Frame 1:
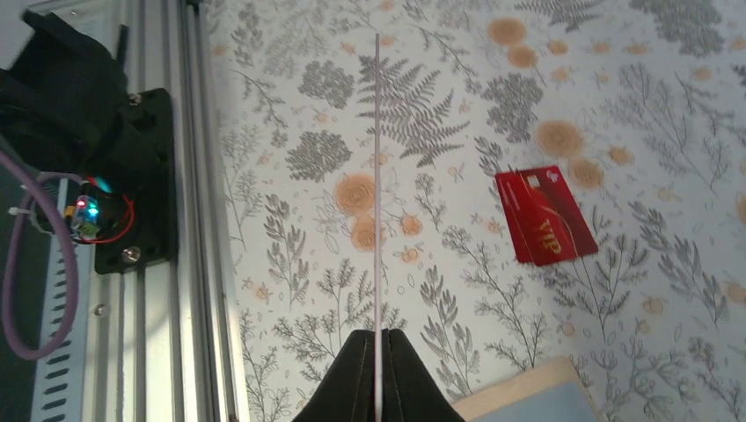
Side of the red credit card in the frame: right.
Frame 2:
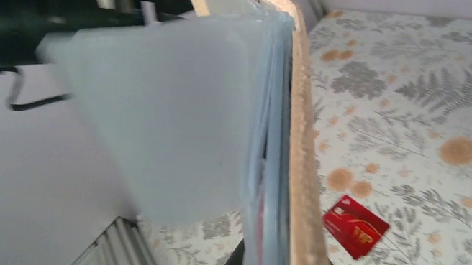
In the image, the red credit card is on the right.
